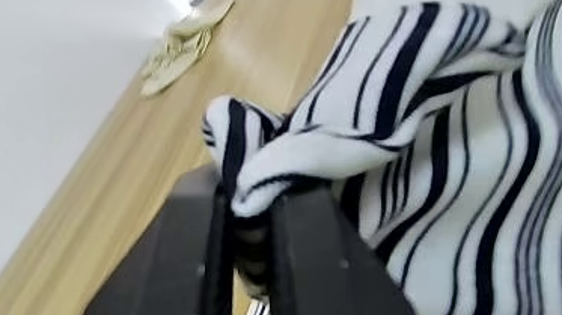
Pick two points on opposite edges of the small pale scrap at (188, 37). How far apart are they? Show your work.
Physical size ≈ 22.6 cm
Edge pixels: (142, 85), (225, 1)
Size in the image = √((225 - 142)² + (85 - 1)²) = 118 px
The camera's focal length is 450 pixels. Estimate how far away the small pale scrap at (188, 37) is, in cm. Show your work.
Depth = focal length · physical size / size in the image = 450 · 22.6 / 118 = 86.2 cm
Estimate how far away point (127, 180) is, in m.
0.610
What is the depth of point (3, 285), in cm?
69.3
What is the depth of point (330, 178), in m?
0.086
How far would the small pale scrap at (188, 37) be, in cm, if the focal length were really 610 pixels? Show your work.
Depth = focal length · physical size / size in the image = 610 · 22.6 / 118 = 116.8 cm
